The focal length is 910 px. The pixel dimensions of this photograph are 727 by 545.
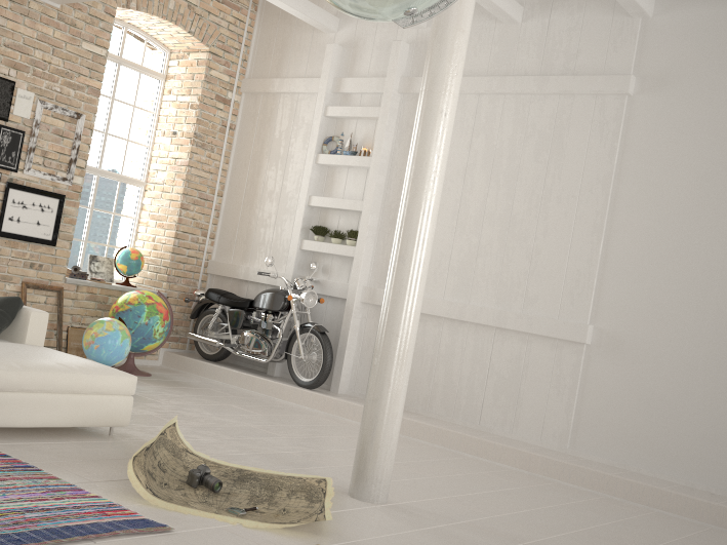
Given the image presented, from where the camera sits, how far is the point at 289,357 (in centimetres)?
962

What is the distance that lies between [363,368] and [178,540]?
5.70m

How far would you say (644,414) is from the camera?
807 centimetres

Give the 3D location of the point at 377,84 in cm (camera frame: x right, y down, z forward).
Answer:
(15, -201, 986)

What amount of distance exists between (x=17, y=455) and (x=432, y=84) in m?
3.23

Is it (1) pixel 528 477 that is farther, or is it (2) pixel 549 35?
(2) pixel 549 35

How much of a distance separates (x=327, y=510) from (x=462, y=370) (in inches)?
168

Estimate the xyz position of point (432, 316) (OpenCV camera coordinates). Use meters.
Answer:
(0.67, 0.43, 9.24)

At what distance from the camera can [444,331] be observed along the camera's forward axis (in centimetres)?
915

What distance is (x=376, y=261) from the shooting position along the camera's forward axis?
31.7ft

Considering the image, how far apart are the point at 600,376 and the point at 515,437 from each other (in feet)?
3.11

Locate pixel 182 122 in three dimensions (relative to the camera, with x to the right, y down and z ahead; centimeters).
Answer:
(-213, -176, 1054)

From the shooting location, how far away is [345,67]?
10.2 m

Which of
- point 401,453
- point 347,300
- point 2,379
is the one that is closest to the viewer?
point 2,379

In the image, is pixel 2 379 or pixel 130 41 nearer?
pixel 2 379

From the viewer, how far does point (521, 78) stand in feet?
29.4

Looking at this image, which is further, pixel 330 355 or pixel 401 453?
pixel 330 355

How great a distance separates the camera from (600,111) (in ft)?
28.1

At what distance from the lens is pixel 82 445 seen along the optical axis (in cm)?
541

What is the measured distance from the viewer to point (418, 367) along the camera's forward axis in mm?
9256

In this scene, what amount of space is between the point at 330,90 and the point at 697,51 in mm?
3771

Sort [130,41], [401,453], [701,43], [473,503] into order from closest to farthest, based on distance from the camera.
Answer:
[473,503] → [401,453] → [701,43] → [130,41]

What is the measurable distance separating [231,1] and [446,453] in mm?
5828
